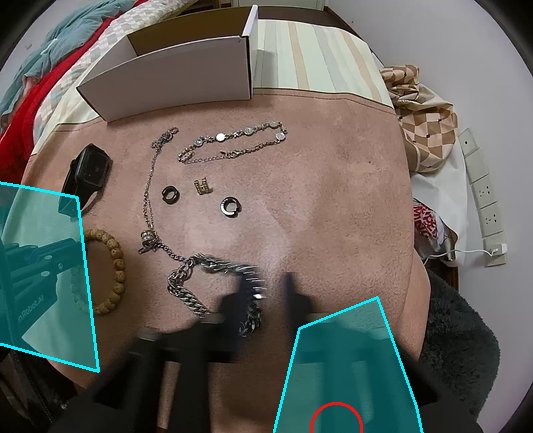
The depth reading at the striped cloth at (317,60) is 19.1 centimetres.
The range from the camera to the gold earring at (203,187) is 14.4 centimetres.
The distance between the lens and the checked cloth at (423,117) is 43.6 centimetres.
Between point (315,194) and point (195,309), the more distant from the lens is point (315,194).
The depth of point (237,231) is 13.9 centimetres.
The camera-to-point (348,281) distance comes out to 13.0 centimetres.
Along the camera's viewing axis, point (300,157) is 15.3 centimetres out.
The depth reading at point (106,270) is 13.0 centimetres.
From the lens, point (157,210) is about 14.3 centimetres away.
